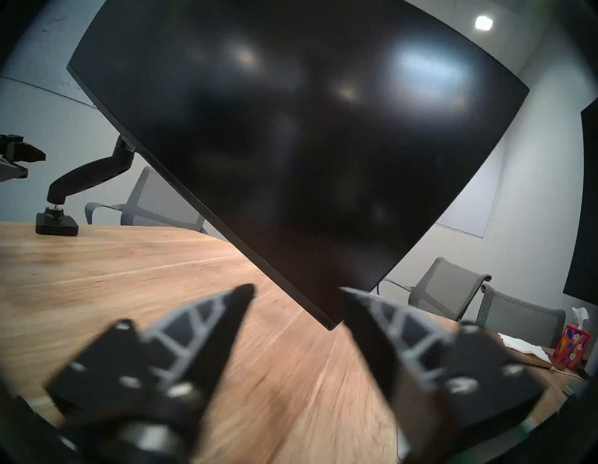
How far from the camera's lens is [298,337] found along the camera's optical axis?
1.164 feet

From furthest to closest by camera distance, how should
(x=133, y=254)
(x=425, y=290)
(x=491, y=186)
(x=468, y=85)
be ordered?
(x=491, y=186)
(x=425, y=290)
(x=133, y=254)
(x=468, y=85)

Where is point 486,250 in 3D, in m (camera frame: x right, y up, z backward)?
(1.942, -0.238, -2.061)

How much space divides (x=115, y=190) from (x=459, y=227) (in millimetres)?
3484

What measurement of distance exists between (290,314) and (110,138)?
236.8 cm

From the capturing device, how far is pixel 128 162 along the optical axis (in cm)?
46.5

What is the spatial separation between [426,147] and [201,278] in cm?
44.9

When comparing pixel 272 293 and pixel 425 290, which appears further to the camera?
pixel 425 290

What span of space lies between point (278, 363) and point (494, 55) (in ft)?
10.781

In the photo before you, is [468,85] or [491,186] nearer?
[468,85]

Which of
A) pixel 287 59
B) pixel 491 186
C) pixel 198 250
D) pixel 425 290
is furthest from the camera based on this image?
pixel 491 186

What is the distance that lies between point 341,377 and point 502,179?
282.0cm

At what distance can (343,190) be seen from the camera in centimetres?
24.5

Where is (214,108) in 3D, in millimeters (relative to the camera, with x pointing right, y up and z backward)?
(-105, 155, -281)

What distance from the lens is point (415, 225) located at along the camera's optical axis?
22.8 centimetres

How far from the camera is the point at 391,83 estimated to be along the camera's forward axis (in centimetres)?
22.1

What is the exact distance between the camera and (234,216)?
28.5cm

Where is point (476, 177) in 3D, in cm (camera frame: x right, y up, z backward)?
(192.7, 53.3, -217.4)

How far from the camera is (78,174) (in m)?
0.397

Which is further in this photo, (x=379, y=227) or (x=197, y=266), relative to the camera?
(x=197, y=266)

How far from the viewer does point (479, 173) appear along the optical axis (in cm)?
216.7

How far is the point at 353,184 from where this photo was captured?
0.793 ft

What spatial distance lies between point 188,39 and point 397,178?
354mm
